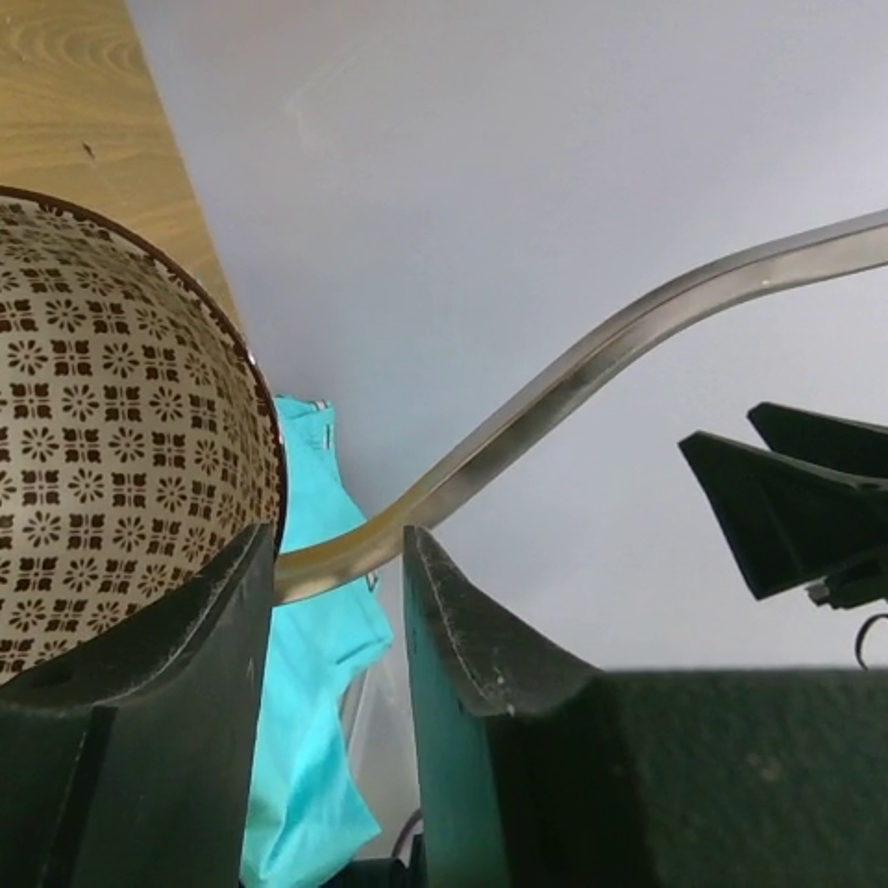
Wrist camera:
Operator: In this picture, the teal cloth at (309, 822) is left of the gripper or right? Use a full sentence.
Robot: In the photo, the teal cloth at (309, 822) is found to the left of the gripper.
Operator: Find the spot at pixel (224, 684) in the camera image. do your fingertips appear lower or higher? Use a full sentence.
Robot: The fingertips are higher in the camera image.
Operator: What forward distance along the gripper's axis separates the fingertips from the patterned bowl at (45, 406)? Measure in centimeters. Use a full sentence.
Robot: In the pointing direction, the distance still to close between the jaws and the patterned bowl at (45, 406) is 5.0 cm.
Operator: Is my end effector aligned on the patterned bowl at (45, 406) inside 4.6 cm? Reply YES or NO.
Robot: NO
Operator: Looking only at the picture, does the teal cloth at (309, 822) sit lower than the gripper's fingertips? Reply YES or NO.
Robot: YES.
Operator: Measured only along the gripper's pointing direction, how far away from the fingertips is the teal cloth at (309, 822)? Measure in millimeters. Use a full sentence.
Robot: Depth-wise, along the approach, the teal cloth at (309, 822) lies in front of the fingers by 15 mm.
